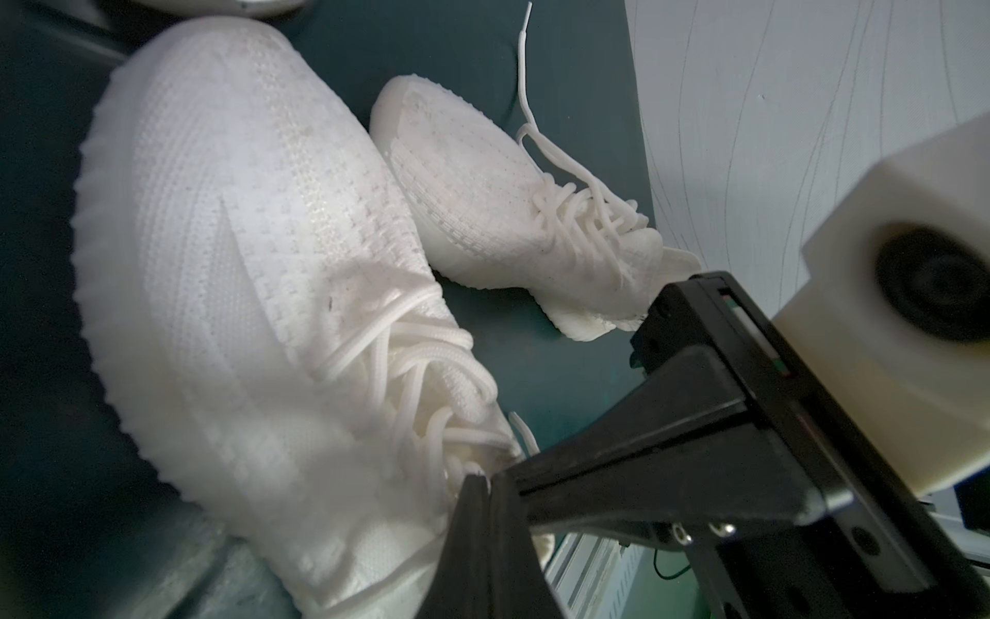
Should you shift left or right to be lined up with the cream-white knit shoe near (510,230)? Right, as far as I can tell.
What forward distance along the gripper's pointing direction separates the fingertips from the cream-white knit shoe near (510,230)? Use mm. Around 105 mm to go.
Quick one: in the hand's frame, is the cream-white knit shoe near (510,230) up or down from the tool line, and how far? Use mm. Move 39 mm up.
